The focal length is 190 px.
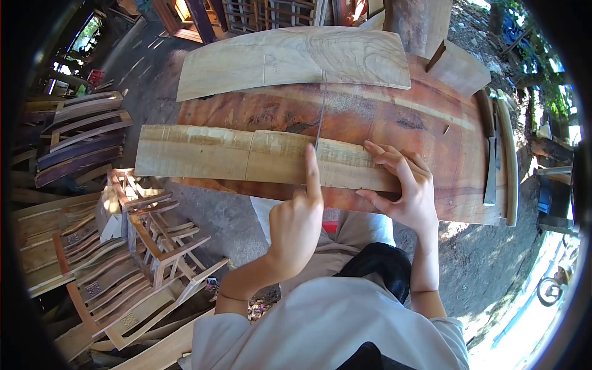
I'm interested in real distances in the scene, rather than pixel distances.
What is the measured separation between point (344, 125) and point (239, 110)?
19.2cm

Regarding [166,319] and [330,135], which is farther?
[166,319]

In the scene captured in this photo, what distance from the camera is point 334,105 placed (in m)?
0.290

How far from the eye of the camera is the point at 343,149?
10.52 inches

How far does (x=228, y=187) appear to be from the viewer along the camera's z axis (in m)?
0.321

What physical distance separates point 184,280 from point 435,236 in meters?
1.773

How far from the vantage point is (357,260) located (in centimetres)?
40.6

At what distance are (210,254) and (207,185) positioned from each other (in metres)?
1.243

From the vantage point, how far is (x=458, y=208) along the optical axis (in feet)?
0.829

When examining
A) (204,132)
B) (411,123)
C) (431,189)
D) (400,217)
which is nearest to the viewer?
(431,189)

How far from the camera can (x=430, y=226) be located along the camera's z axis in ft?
0.748

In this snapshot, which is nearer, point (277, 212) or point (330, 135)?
point (277, 212)

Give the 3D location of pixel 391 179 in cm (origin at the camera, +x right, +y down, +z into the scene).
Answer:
(13.6, -1.3, 25.4)

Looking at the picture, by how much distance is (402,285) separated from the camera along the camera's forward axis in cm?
33.4

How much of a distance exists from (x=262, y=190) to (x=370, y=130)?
8.09 inches

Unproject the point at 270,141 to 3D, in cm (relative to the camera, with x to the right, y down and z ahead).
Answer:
(-4.5, -7.2, 28.5)

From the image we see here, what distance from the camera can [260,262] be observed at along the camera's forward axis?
0.815 feet

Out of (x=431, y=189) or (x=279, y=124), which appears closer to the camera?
(x=431, y=189)

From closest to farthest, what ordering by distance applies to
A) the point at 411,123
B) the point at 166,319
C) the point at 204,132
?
the point at 411,123 < the point at 204,132 < the point at 166,319

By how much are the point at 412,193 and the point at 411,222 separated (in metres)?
0.056

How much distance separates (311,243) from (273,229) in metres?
0.049

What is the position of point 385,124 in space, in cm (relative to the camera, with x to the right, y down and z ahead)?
(14.4, -10.5, 27.8)

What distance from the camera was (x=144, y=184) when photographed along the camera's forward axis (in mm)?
1426
